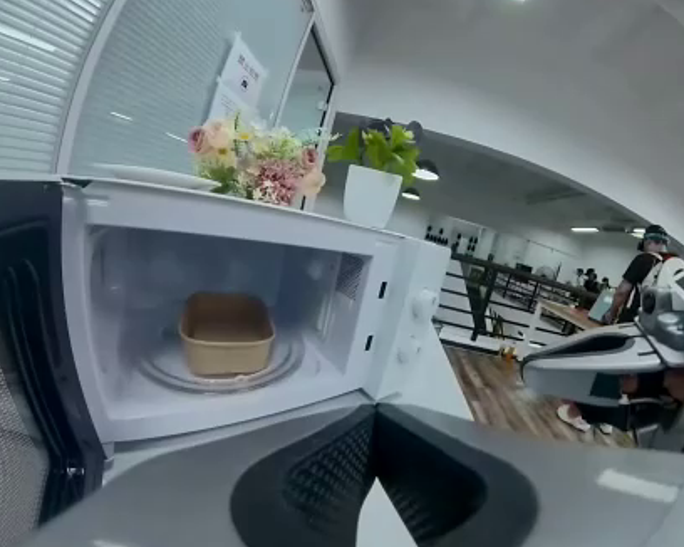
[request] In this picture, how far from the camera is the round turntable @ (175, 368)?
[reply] approximately 272 mm
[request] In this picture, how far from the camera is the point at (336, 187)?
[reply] approximately 3961 mm
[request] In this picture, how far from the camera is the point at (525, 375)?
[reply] approximately 153 mm
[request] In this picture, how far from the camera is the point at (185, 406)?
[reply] approximately 224 mm
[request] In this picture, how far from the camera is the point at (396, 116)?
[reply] approximately 2206 mm
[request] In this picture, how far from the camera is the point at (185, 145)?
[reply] approximately 834 mm
